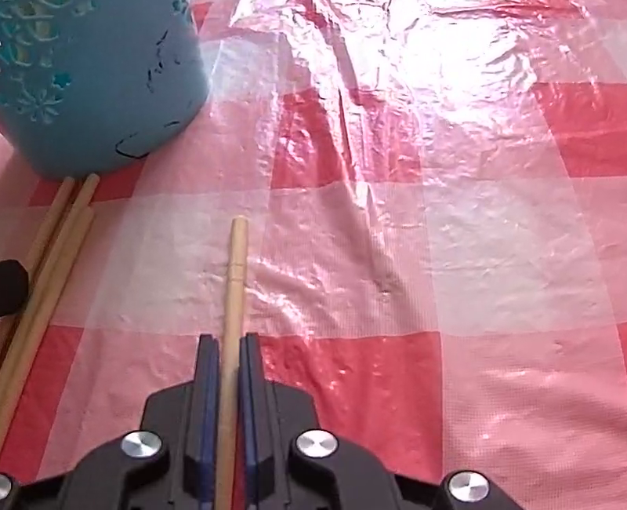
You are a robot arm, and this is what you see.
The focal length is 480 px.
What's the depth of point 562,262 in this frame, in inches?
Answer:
5.4in
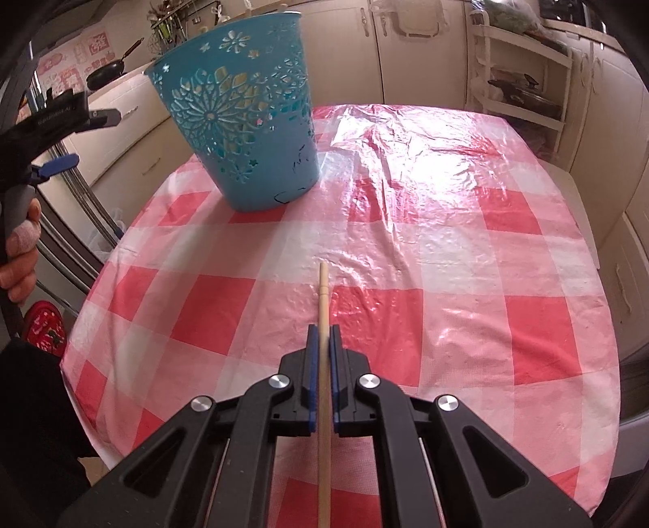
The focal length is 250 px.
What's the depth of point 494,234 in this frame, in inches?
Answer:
6.1in
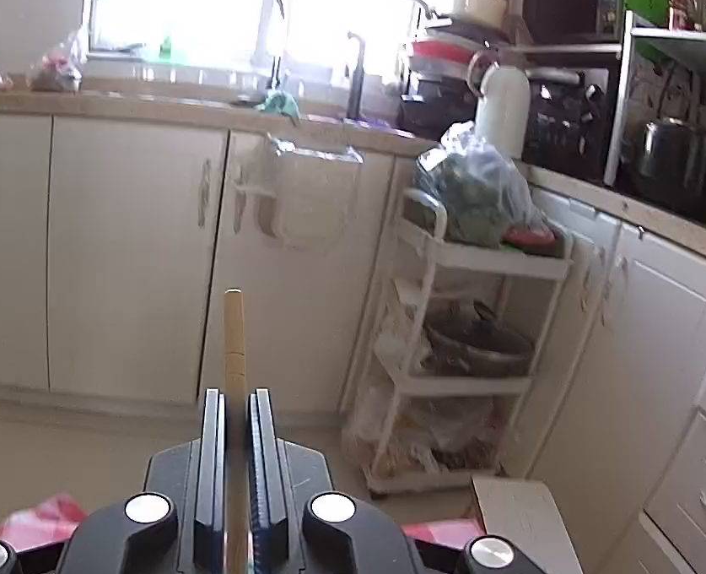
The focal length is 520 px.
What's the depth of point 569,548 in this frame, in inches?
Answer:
30.0in
